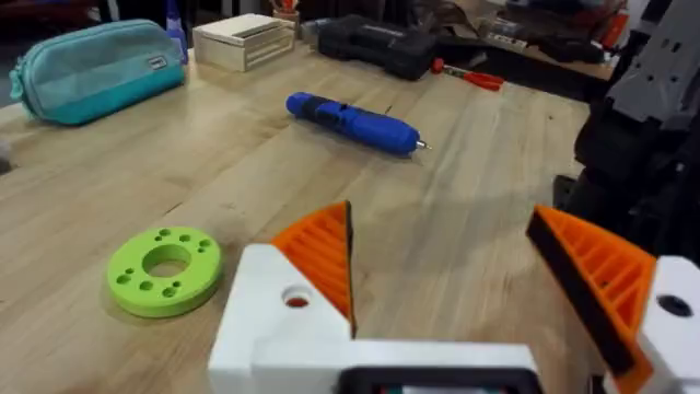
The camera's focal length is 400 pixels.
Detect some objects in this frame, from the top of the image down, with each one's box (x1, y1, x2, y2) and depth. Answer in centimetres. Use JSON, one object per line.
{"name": "blue glue bottle", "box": [166, 0, 188, 65], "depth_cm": 69.2}
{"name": "white wooden box", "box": [192, 14, 295, 71], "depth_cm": 70.5}
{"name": "black plastic case", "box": [318, 15, 436, 80], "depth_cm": 79.1}
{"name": "teal pencil case", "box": [10, 20, 185, 125], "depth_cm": 51.3}
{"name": "red screwdriver", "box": [431, 58, 504, 92], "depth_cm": 85.8}
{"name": "blue electric screwdriver", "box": [287, 92, 431, 155], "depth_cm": 54.6}
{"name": "green round disc", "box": [107, 228, 221, 317], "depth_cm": 30.8}

